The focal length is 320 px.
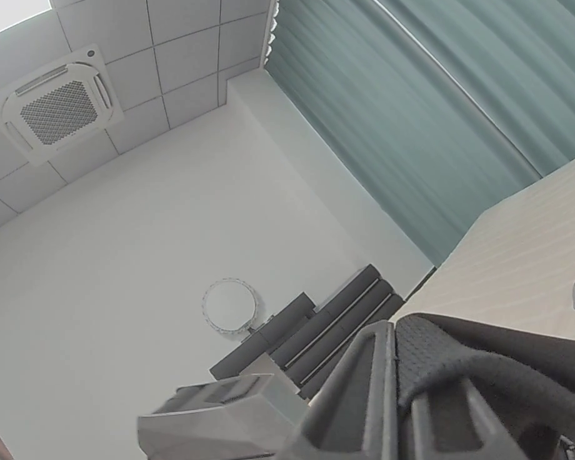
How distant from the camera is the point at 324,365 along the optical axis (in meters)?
2.677

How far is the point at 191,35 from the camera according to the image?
96.98 inches

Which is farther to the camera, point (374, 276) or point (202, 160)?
point (202, 160)

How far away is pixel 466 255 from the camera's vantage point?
130.5 cm

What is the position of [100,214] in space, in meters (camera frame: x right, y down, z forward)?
(-1.890, -0.093, 3.228)

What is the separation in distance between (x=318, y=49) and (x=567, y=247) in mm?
2500

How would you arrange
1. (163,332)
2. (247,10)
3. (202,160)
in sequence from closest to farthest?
(247,10), (163,332), (202,160)

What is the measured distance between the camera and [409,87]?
1.933 meters

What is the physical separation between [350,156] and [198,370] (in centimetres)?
240.5

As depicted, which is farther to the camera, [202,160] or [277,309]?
[202,160]

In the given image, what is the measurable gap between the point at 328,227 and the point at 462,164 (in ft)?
5.040

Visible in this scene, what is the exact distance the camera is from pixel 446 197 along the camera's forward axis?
2.270 m

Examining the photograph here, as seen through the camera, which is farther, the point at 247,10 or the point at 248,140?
the point at 248,140

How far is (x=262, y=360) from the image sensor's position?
112.24 inches

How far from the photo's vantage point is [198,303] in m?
3.097

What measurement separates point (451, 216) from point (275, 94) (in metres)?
2.220

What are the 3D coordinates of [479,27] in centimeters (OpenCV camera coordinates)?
(96.6, -105.5, 126.6)

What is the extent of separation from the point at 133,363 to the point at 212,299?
0.942 m

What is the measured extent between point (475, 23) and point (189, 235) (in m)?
2.966

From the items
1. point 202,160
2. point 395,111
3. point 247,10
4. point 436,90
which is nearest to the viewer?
point 436,90

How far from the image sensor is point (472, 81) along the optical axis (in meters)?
1.508

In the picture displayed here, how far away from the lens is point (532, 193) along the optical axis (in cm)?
117.9

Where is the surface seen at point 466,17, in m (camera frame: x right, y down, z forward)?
(0.907, -1.124, 1.294)
